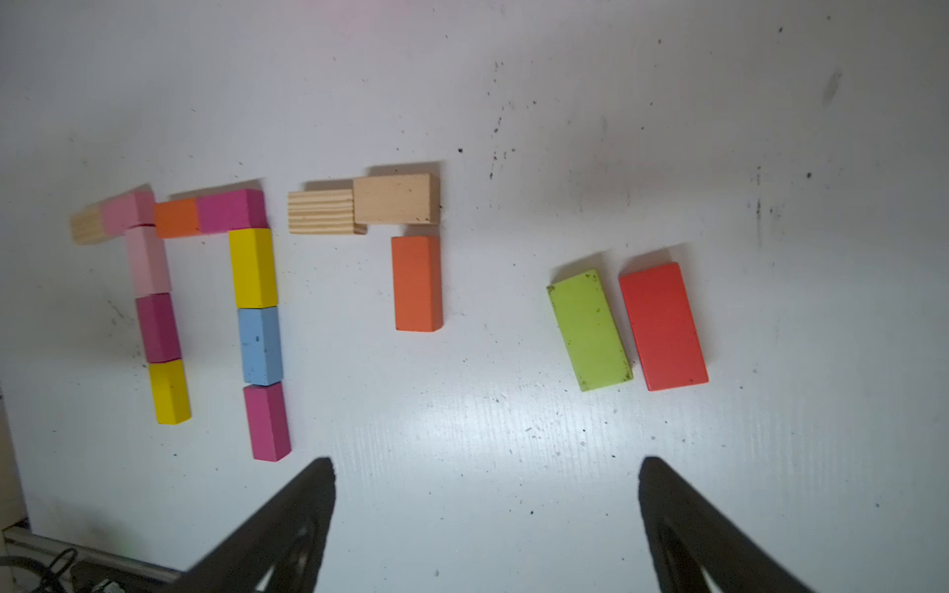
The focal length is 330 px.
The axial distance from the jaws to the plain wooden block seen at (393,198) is 16 cm.
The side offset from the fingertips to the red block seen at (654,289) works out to 9 cm to the right.
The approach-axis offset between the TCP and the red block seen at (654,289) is 10 cm.
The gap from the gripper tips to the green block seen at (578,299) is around 12 cm.
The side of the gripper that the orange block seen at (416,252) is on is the left.
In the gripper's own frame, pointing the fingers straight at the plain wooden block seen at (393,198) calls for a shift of 6 cm to the left and 4 cm up.
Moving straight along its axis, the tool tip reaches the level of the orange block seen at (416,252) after 14 cm.
